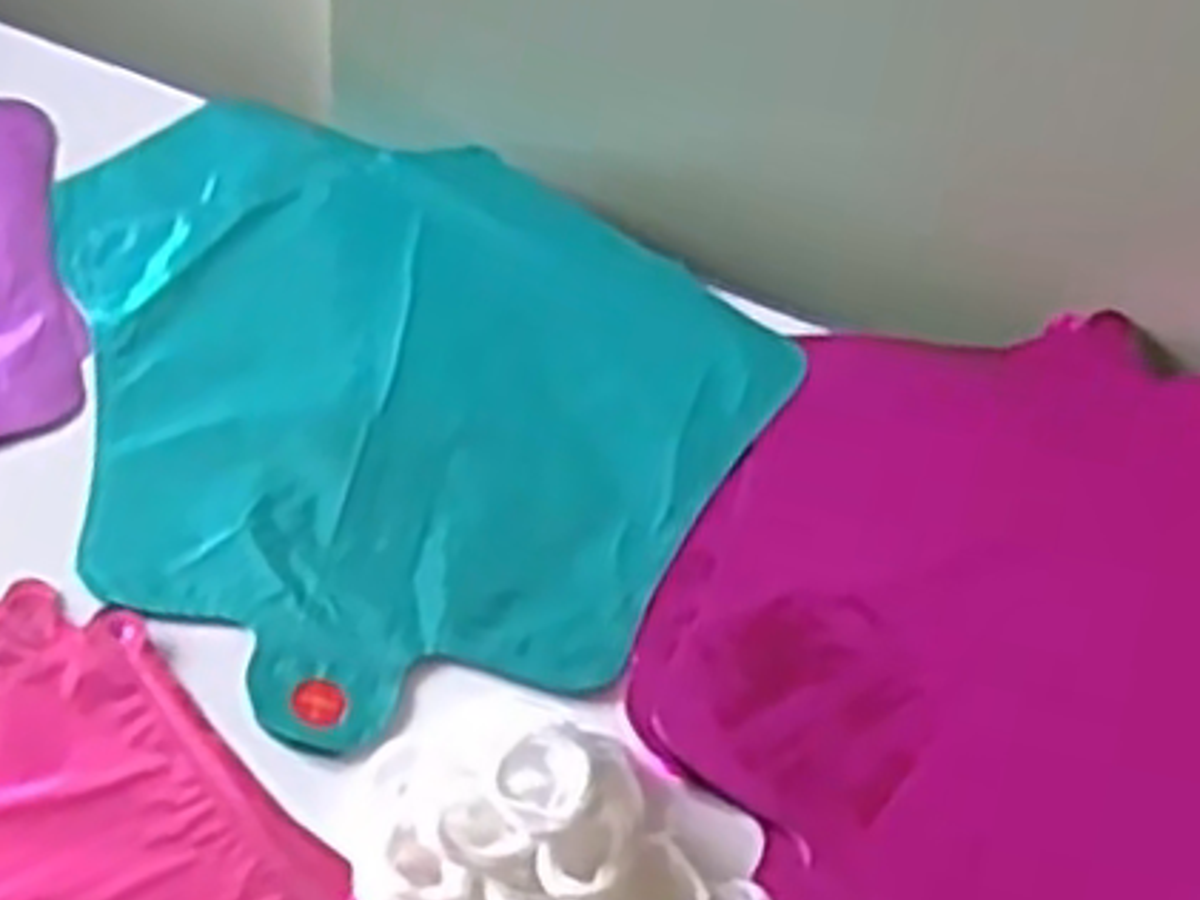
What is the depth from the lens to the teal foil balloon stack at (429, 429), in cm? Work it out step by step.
Edge pixels: (94, 377), (802, 377)
Physical size across the line of sight ≈ 23.6 cm
Size in pixels = 802 − 94 = 708 px
Focal length ≈ 1730 px
Distance = focal length × physical size ÷ size in pixels = 1730 × 23.6 ÷ 708 = 57.7 cm
